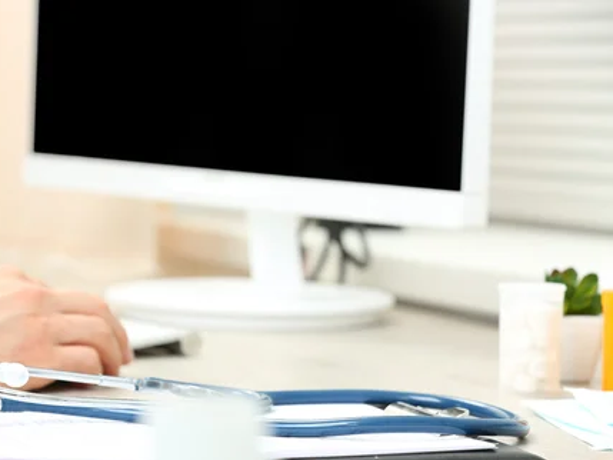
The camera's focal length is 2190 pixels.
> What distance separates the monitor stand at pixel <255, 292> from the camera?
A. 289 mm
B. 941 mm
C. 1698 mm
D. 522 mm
C. 1698 mm
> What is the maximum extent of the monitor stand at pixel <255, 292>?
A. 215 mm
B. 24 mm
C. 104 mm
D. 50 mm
A. 215 mm
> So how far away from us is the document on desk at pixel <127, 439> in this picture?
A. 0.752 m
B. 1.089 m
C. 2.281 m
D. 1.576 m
B. 1.089 m
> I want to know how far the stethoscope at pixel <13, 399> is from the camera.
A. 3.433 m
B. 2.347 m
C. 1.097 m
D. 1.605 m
C. 1.097 m
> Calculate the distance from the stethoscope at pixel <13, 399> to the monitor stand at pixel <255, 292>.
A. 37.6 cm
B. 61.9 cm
B. 61.9 cm
